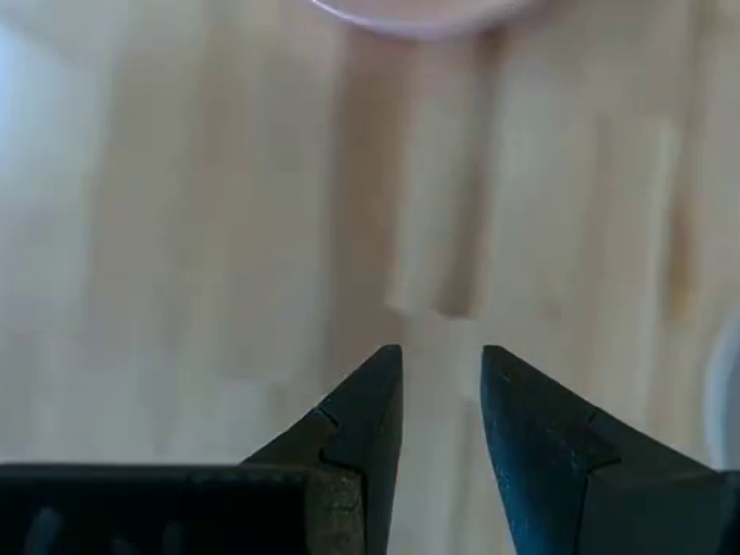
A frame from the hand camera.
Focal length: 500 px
Which sits closer to the camera, the surface at <598, 219> or the surface at <121, 255>, in this frame?

the surface at <598, 219>

What is the depth value of the surface at <171, 444>? Answer in mm.

272 mm

What's the as-the-crow-flies distance from the surface at <171, 444> to the surface at <384, 278>? Answer in mm.

145 mm

Give the 3D distance separating the surface at <121, 255> and the surface at <598, 219>. Answer in mm.

255 mm

Please report the distance between the lens and the surface at <400, 211>. Answer in mm.

260 mm

Please tell me the depth of the surface at <390, 324> as seen from the camera. Answer in mm.

257 mm

So how far is the surface at <144, 204> from the surface at <390, 324>? Answer in mm.

152 mm

